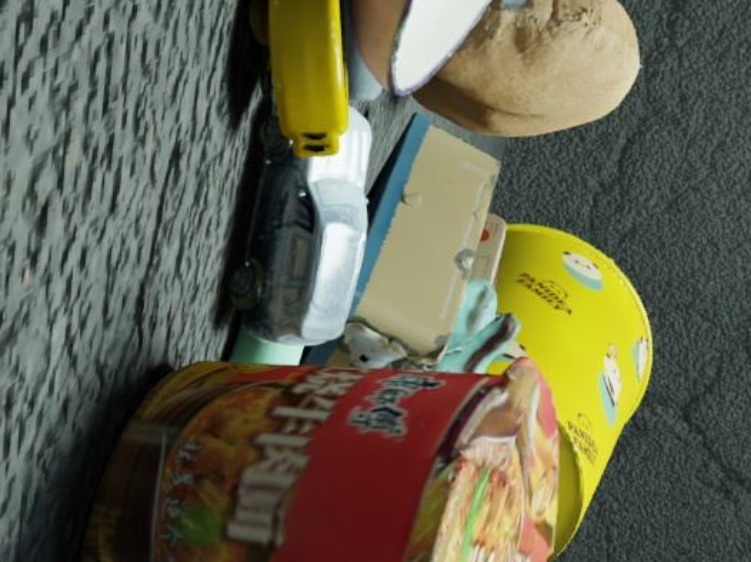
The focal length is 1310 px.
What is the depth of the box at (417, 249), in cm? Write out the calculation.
Opposite edges: (448, 130), (391, 344)
Actual span ≈ 11.4 cm
Span in pixels = √((448 - 391)² + (344 - 130)²) = 221 px
Distance = focal length · actual span / span in pixels = 1310 · 11.4 / 221 = 67.6 cm
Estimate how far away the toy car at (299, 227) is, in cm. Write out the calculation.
Opposite edges: (350, 108), (311, 346)
Actual span ≈ 8.6 cm
Span in pixels = √((350 - 311)² + (346 - 108)²) = 241 px
Distance = focal length · actual span / span in pixels = 1310 · 8.6 / 241 = 46.7 cm
